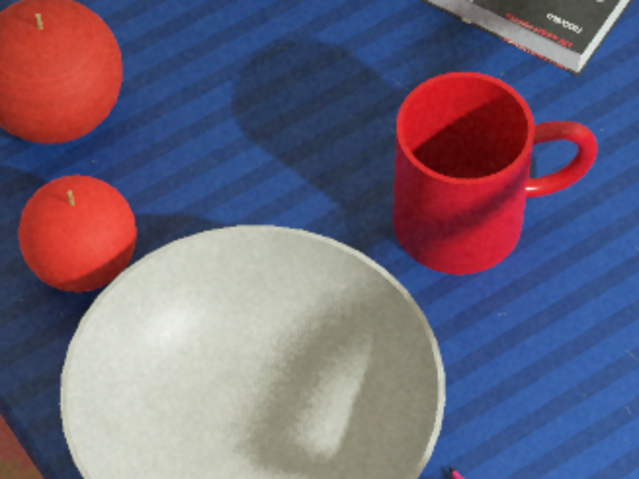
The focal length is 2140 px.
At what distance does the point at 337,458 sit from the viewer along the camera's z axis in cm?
106.1

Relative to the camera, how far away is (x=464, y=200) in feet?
3.496

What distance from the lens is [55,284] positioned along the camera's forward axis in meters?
1.095

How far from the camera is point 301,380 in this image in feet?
3.564

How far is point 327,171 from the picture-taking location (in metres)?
1.161

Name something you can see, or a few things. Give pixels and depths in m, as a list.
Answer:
- bowl (253,395): 1.082 m
- mug (471,145): 1.139 m

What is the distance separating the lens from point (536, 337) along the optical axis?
1104mm

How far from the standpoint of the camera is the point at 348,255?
1.076 metres
